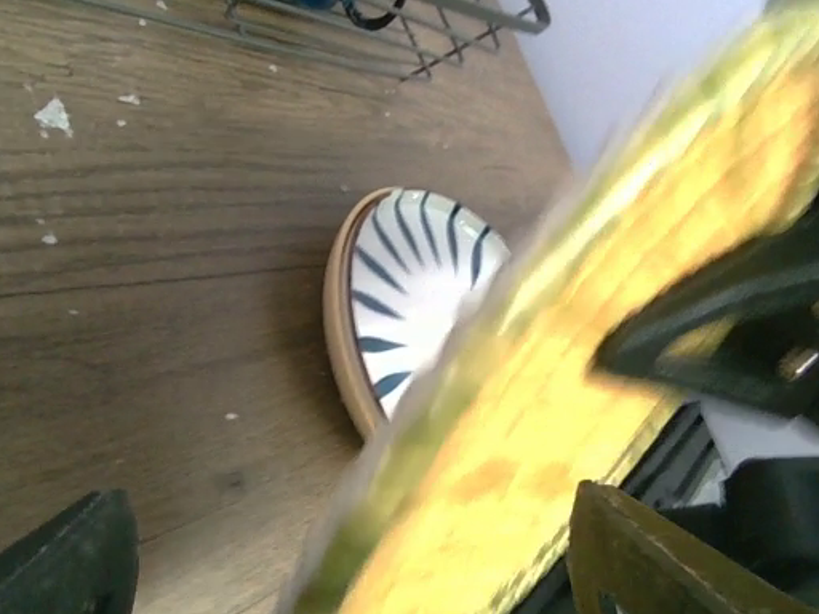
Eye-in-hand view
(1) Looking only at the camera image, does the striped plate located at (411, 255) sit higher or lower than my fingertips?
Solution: higher
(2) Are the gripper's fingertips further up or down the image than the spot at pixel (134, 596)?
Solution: up
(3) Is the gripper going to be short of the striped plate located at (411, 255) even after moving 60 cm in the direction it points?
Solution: no
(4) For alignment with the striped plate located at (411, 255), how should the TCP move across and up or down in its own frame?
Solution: right 3.6 cm, then down 6.2 cm
